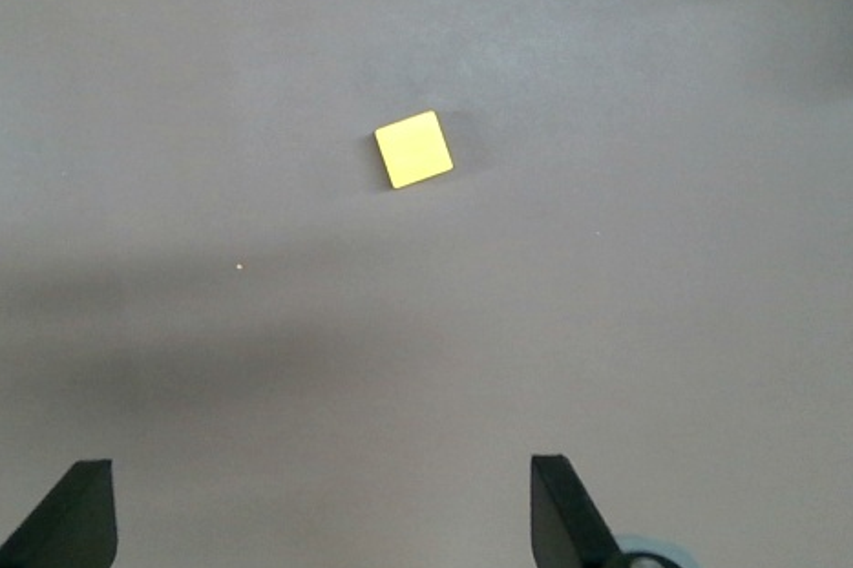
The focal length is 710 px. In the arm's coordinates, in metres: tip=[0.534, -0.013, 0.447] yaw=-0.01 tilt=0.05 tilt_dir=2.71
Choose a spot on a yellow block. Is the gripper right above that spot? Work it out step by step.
Yellow block: at (411, 145)
Going straight down, the gripper lands at: (375, 232)
Offset right in the image ≈ 0.031 m
Offset up in the image ≈ 0.074 m
Image right, in the arm's axes = (cos(yaw), sin(yaw)) = (cos(-0.01), sin(-0.01)) = (1.000, -0.010)
Image up, in the arm's axes = (-sin(yaw), cos(yaw)) = (0.010, 1.000)
Move = offset right × image right + offset up × image up = 0.031 × (1.000, -0.010) + 0.074 × (0.010, 1.000) = (0.032, 0.074) m
New position = tip + move = (0.534, -0.013) + (0.032, 0.074) = (0.566, 0.061) m
Length of the move = √(0.032² + 0.074²) = 0.081 m
Lined up (within 0.02 m)? 0.081 ≥ 0.02, so no
